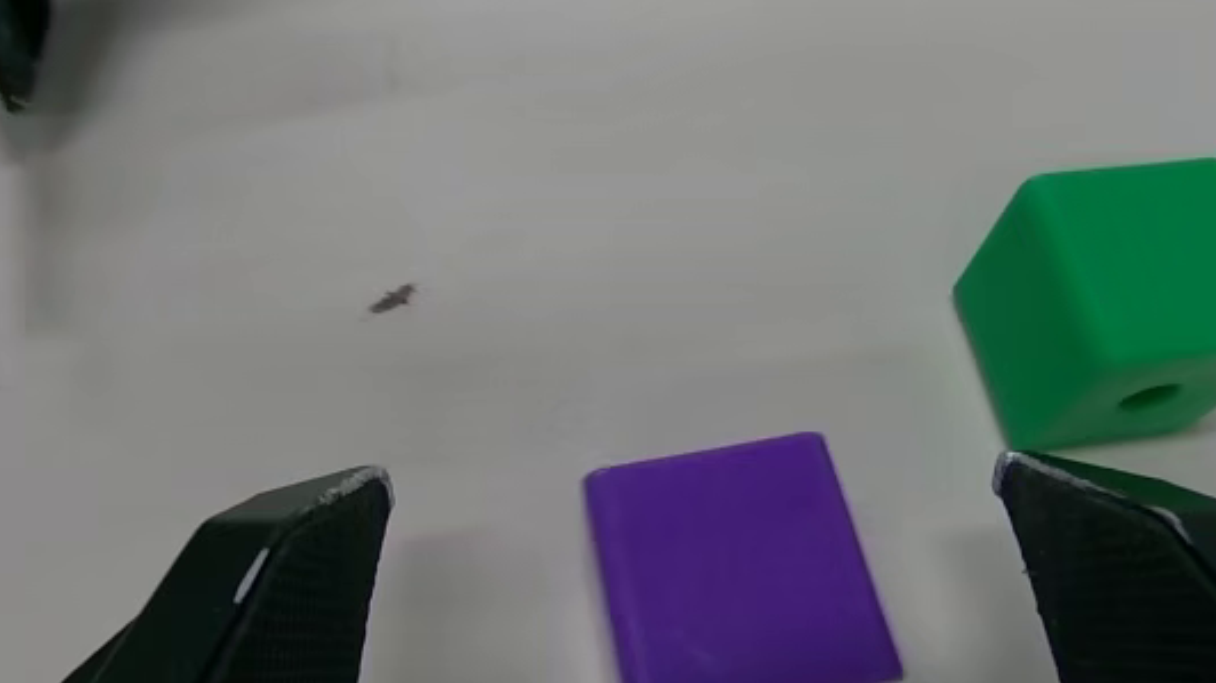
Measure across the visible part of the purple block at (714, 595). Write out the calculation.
Real size ≈ 3.0 cm
Edges: (605, 617), (868, 565)
Size in pixels = √((868 - 605)² + (617 - 565)²) = 268 px
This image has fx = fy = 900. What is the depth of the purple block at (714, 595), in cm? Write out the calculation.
Distance from the camera = focal length × real size / size in pixels = 900 × 3.0 / 268 = 10.1 cm
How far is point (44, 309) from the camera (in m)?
0.14
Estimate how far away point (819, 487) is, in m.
0.10
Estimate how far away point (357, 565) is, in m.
0.09
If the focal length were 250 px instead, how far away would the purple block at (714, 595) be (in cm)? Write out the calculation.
Distance from the camera = focal length × real size / size in pixels = 250 × 3.0 / 268 = 2.8 cm
